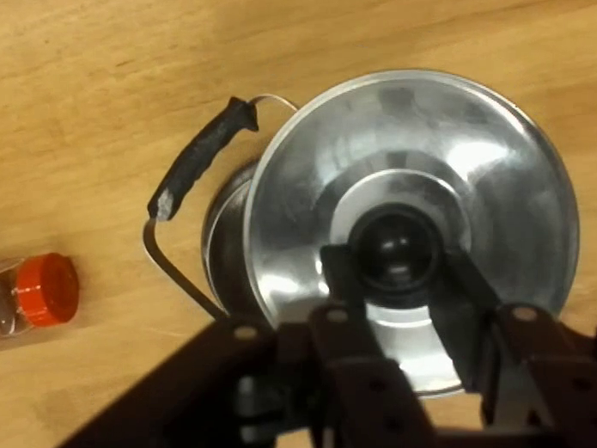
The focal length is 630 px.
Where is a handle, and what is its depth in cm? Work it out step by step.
Location: (235, 120)
Opposite edges: (148, 215), (254, 103)
Span in pixels = √((254 - 148)² + (215 - 103)²) = 154 px
True span ≈ 7.9 cm
Distance = focal length · true span / span in pixels = 630 · 7.9 / 154 = 32.3 cm
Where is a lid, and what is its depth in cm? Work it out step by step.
Location: (411, 138)
Opposite edges: (247, 200), (571, 188)
Span in pixels = √((571 - 247)² + (200 - 188)²) = 324 px
True span ≈ 9.0 cm
Distance = focal length · true span / span in pixels = 630 · 9.0 / 324 = 17.5 cm
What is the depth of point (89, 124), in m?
0.379
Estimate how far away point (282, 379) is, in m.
0.117
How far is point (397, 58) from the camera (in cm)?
35.3
